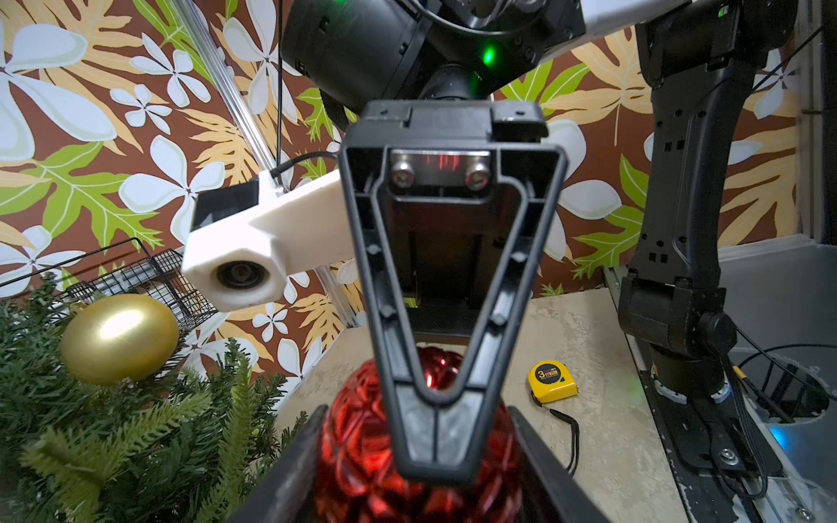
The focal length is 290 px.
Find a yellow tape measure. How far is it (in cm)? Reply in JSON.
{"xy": [553, 385], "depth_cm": 40.5}
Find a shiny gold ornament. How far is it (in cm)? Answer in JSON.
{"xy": [120, 336], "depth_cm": 18.7}
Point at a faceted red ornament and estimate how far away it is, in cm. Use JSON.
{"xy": [362, 491], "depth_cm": 5.9}
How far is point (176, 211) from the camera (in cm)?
61.9
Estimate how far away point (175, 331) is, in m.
0.212
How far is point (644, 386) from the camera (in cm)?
37.8
